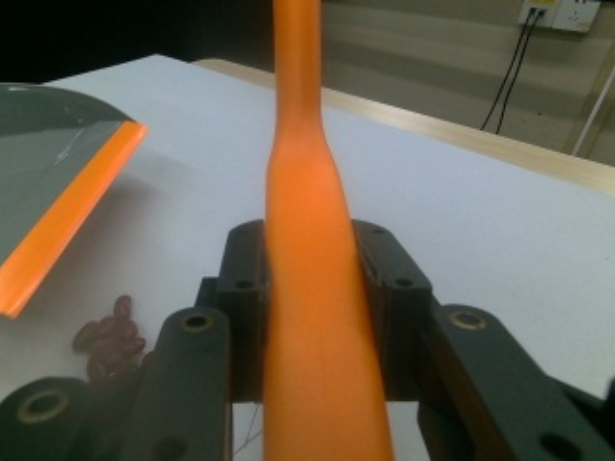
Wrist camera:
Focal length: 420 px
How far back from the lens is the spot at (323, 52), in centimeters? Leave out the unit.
156.1
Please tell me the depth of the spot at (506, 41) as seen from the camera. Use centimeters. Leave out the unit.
124.3
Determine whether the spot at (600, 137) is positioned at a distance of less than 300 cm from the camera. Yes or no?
yes
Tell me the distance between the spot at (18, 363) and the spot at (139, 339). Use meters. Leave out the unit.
0.053
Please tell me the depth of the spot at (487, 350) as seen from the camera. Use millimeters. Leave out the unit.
64
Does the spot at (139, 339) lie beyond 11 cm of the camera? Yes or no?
yes
